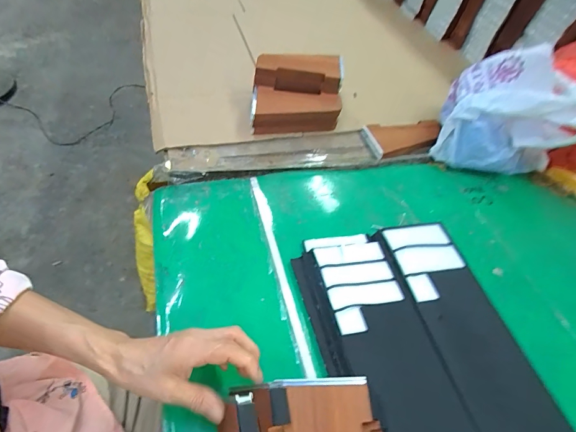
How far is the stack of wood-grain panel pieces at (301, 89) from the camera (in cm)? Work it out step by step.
Edge pixels: (251, 99), (341, 100)
True size: about 15.9 cm
Size in the image = sqrt((341 - 251)^2 + (100 - 99)^2) = 90 px
Focal length: about 350 px
Depth = focal length * true size / size in the image = 350 * 15.9 / 90 = 61.8 cm
